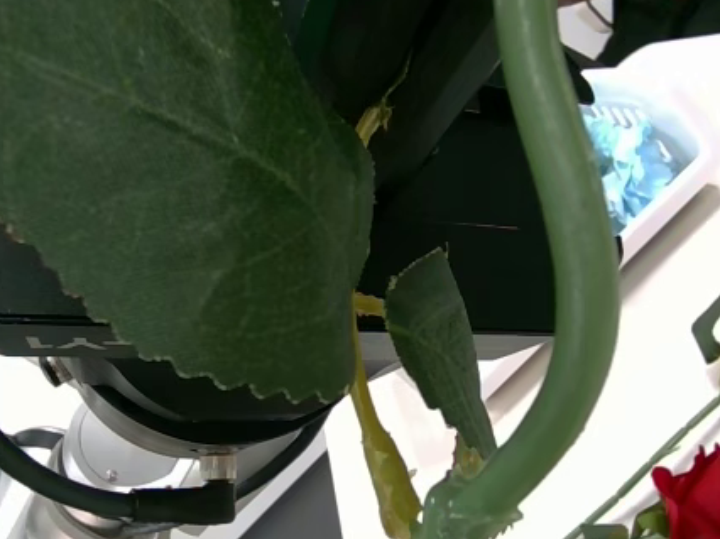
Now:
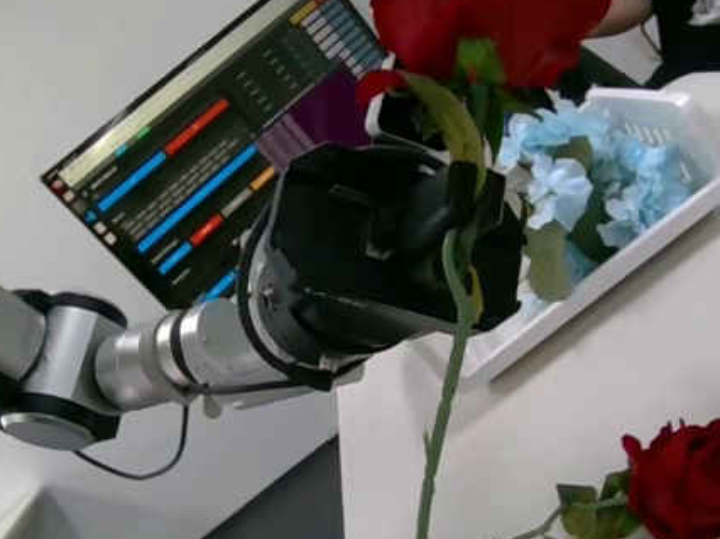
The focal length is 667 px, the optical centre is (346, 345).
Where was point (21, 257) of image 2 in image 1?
out of view
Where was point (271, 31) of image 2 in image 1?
hidden
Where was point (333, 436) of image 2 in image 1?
[322, 456]
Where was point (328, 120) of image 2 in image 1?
hidden
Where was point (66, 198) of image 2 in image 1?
hidden
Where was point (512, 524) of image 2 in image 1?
out of view
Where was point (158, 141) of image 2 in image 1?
hidden
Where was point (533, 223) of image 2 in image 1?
hidden
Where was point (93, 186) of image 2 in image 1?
hidden
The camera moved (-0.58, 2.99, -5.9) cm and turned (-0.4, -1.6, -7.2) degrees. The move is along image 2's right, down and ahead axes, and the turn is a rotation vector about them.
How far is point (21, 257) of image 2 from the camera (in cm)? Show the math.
Match in image 1: out of view, so can't triangulate
Depth ≈ 240.8 cm
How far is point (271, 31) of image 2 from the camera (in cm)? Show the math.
Match in image 1: hidden, so can't triangulate
Depth ≈ 204.1 cm
